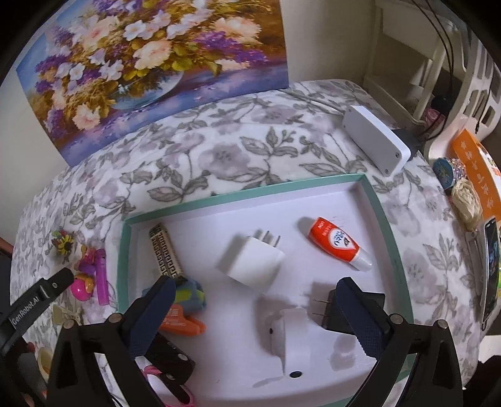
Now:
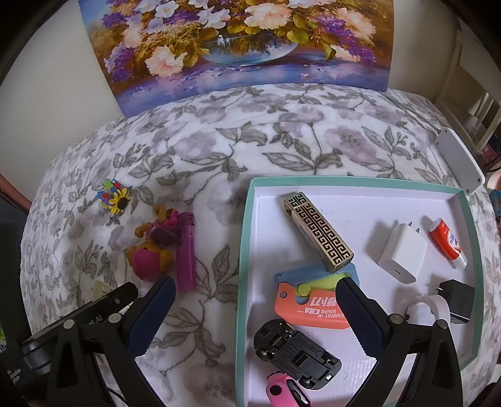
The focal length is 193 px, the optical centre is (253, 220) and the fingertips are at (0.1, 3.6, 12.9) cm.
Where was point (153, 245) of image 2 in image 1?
[82, 275]
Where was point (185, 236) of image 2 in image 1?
[99, 267]
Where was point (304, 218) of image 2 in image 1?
[155, 245]
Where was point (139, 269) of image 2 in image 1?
[75, 293]
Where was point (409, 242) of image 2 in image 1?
[250, 255]
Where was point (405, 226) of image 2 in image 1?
[249, 238]
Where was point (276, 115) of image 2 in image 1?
[164, 149]
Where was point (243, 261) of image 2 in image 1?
[119, 285]
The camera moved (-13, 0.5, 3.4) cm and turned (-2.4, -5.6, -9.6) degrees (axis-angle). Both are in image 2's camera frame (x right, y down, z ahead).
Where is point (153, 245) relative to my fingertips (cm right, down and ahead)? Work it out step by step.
Match in image 1: (82, 275)
Lens distortion: too large to triangulate
Depth by eye ≈ 16.6 cm
Right of the camera ≈ -9.6 cm
Down from the camera ≈ 2.3 cm
From the fingertips = (right, down, depth) - fingertips = (-9.6, 2.3, 16.6) - (0.1, 3.6, 12.9) = (-9.7, -1.3, 3.7) cm
Between the fingers? no
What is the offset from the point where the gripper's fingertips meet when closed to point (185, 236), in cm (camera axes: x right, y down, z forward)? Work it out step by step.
Match in image 1: (99, 267)
Lens distortion: too large to triangulate
Depth by eye ≈ 18.2 cm
Right of the camera ≈ -6.8 cm
Down from the camera ≈ 1.6 cm
From the fingertips = (right, down, depth) - fingertips = (-6.8, 1.6, 18.2) - (0.1, 3.6, 12.9) = (-6.9, -2.0, 5.3) cm
Between the fingers? no
